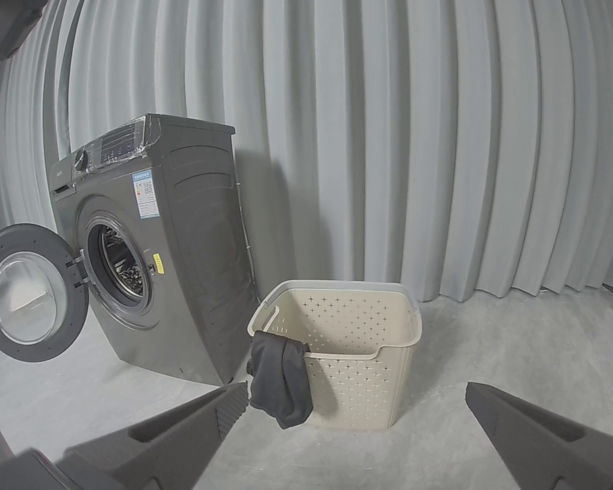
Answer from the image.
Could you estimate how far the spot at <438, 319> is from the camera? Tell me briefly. 96 cm from the camera.
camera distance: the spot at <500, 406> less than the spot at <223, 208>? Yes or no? Yes
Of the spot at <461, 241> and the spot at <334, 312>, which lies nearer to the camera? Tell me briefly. The spot at <334, 312>.
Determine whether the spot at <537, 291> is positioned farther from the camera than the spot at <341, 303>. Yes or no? Yes
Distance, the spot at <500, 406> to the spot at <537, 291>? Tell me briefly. 148 cm
